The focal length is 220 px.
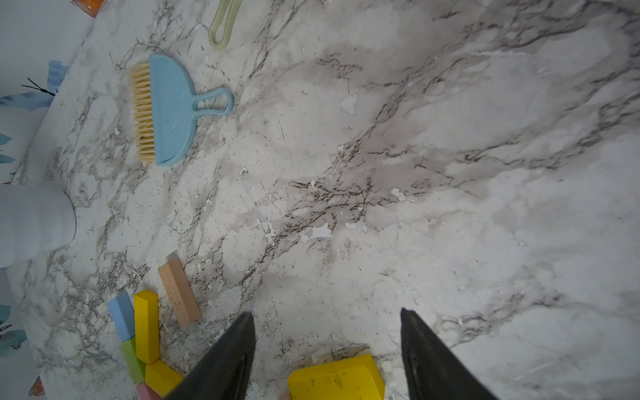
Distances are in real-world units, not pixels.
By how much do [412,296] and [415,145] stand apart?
112 millimetres

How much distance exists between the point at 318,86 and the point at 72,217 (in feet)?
1.561

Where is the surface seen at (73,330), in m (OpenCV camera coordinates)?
(-0.471, 0.233, 0.424)

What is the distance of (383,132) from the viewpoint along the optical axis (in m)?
0.179

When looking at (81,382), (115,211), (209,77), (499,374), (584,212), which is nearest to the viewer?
(584,212)

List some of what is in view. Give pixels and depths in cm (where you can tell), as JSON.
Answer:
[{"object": "green dustpan handle", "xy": [222, 27], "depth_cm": 23.0}, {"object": "blue dustpan", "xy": [172, 107], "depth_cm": 26.1}, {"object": "lone tan block", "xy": [180, 292], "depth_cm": 27.3}, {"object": "slanted yellow block", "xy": [144, 326], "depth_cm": 30.6}, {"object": "white pot", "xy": [34, 225]}]

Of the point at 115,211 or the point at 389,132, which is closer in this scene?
the point at 389,132

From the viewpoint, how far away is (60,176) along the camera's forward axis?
0.394 metres

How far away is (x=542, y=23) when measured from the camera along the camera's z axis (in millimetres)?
137

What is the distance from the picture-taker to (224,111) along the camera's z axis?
9.10 inches

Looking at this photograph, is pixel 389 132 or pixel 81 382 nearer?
pixel 389 132

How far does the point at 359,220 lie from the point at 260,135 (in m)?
0.125

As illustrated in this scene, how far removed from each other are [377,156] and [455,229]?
0.077 m

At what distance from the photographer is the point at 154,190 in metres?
0.296

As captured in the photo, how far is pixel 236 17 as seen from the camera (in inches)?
8.75

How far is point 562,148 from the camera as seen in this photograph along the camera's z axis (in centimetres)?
13.8

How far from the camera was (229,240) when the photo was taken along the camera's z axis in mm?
252

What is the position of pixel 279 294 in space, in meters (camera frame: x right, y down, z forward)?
(-0.044, 0.093, 0.233)
